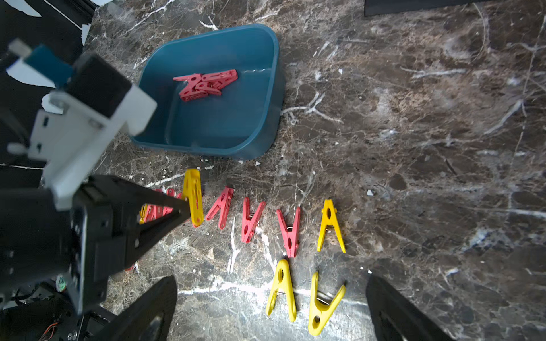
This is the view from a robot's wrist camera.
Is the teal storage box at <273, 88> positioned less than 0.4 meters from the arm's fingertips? Yes.
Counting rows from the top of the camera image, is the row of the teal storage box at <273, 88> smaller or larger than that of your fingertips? Smaller.
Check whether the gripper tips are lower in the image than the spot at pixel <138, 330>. No.
